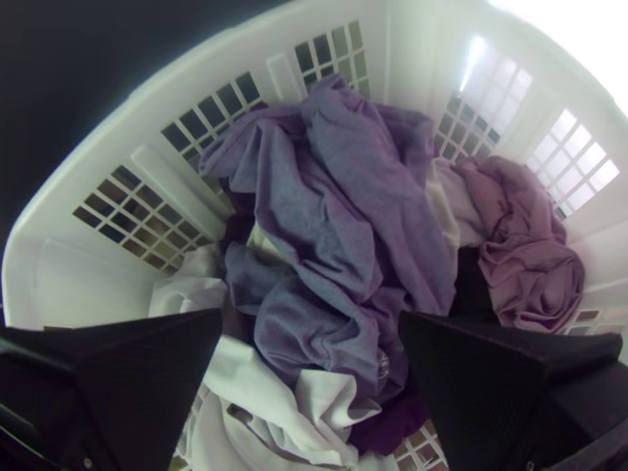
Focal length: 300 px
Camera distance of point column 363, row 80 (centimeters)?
31.7

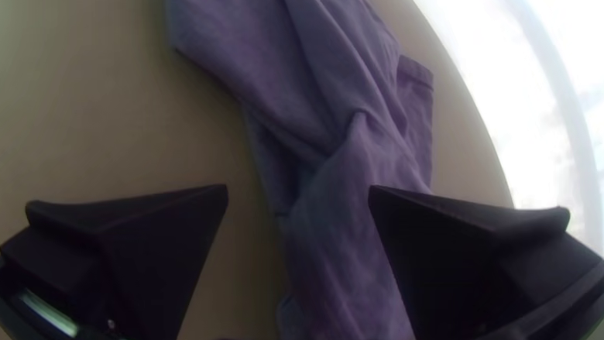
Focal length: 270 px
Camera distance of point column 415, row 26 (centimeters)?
32.2

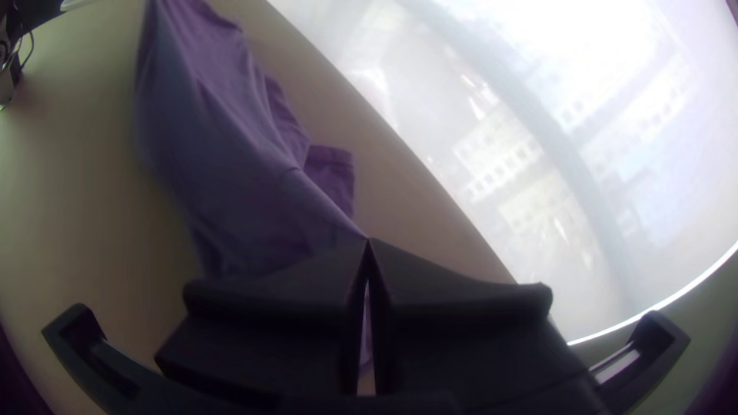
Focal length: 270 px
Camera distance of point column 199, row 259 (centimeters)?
19.2

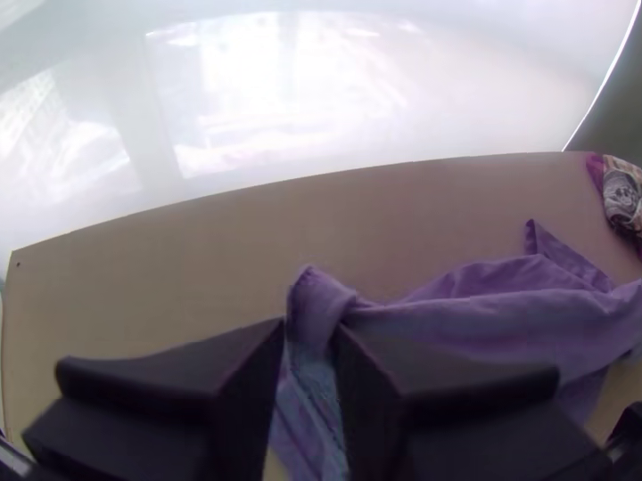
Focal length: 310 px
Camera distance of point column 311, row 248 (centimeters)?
30.3

